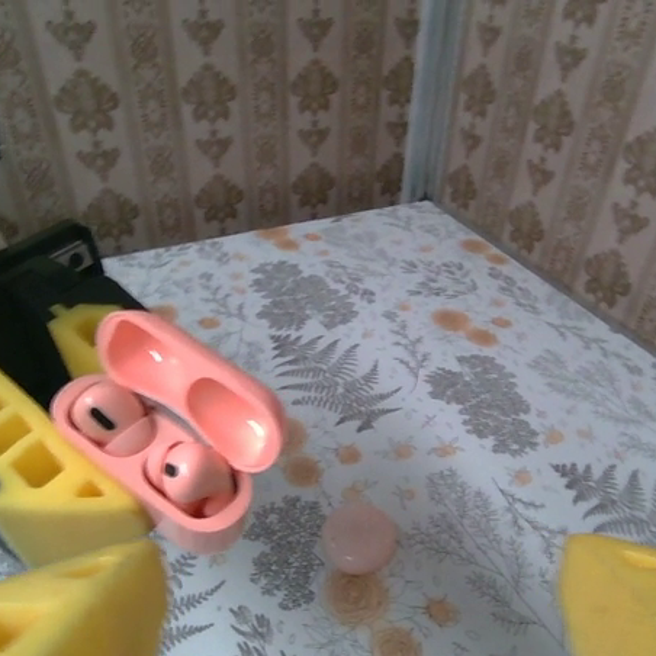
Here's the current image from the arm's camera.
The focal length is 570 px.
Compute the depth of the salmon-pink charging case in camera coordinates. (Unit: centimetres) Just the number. 15.4
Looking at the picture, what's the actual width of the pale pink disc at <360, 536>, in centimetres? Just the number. 4.8
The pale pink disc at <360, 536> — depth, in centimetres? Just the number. 36.8
